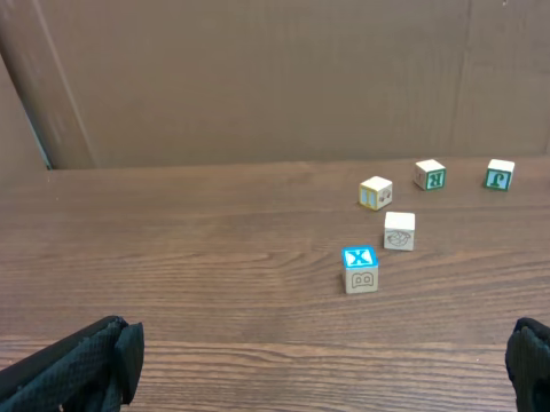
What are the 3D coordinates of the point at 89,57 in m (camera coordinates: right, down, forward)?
(-0.310, -0.250, 0.656)

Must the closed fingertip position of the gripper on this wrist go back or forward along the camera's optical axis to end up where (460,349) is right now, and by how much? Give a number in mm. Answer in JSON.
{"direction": "forward", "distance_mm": 178}

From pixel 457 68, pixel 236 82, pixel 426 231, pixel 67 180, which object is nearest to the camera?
pixel 426 231

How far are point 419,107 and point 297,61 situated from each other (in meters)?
0.204

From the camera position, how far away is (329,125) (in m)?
0.612

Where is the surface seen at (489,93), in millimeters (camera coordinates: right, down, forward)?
(323, -170, 529)

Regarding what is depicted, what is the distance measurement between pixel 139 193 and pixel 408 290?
42.7 cm

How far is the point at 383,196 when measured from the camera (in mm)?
460

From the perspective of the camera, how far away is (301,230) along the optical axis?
1.465ft

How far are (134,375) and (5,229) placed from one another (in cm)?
54.3

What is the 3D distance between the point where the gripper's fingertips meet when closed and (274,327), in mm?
235

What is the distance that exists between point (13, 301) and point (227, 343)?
240 mm

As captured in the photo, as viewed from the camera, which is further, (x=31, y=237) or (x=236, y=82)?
(x=236, y=82)

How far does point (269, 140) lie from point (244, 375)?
44.0cm

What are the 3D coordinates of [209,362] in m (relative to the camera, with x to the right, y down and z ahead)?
(-0.051, 0.123, 0.298)

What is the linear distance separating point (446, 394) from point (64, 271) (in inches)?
15.76

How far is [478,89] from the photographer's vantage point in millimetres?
531

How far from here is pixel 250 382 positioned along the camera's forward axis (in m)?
0.276

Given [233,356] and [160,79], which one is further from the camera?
[160,79]

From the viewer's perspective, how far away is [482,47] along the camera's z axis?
1.648 ft

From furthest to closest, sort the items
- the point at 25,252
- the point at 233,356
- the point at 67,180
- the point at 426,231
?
the point at 67,180 → the point at 25,252 → the point at 426,231 → the point at 233,356

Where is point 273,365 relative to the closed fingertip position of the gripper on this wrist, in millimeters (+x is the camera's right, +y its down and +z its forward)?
(-9, 89, 192)

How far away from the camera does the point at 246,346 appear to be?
306mm

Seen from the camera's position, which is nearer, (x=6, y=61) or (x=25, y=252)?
(x=25, y=252)

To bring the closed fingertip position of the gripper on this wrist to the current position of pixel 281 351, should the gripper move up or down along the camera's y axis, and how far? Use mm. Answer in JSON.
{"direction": "down", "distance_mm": 82}

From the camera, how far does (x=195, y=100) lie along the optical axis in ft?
2.124

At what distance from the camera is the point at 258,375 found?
281mm
